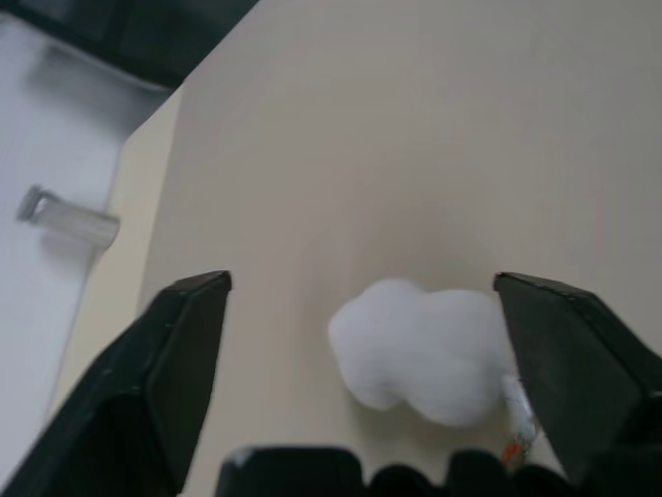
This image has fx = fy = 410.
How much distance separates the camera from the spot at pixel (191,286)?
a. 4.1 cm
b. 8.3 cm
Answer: b.
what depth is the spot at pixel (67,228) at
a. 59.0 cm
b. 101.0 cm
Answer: a.
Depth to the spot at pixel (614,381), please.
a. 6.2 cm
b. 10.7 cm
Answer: a.
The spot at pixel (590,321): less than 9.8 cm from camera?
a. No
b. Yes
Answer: b.
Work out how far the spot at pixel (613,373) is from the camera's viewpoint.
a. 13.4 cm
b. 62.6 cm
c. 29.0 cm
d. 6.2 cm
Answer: d.
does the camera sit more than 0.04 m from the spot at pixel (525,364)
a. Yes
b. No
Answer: a.
